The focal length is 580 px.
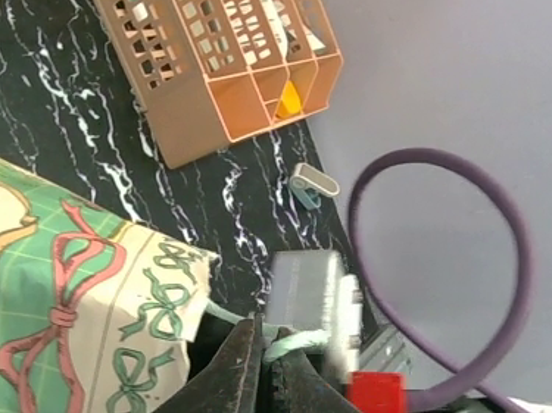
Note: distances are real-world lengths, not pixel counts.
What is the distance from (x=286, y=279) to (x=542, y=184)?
675 mm

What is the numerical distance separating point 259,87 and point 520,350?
1.759 ft

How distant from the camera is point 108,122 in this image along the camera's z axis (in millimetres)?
564

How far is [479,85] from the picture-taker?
79.3cm

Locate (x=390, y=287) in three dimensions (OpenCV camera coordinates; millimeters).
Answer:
(185, 130, 921)

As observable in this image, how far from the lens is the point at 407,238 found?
2.907 ft

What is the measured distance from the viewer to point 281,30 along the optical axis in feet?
2.479

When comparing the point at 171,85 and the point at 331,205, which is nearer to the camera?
the point at 171,85

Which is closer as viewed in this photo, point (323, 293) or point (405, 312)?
point (323, 293)

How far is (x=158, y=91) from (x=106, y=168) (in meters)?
0.099

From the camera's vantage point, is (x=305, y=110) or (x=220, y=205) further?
(x=305, y=110)

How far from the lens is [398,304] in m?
0.923

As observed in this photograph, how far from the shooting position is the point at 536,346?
2.695 feet

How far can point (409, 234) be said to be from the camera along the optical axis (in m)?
0.883

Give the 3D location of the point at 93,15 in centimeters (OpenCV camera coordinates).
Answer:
(-18.1, -18.9, 58.9)

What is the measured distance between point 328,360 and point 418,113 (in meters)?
0.709

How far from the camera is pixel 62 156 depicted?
51.0 cm

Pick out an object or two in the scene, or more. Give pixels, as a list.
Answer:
- peach mesh organizer (209, 5)
- purple cable (518, 269)
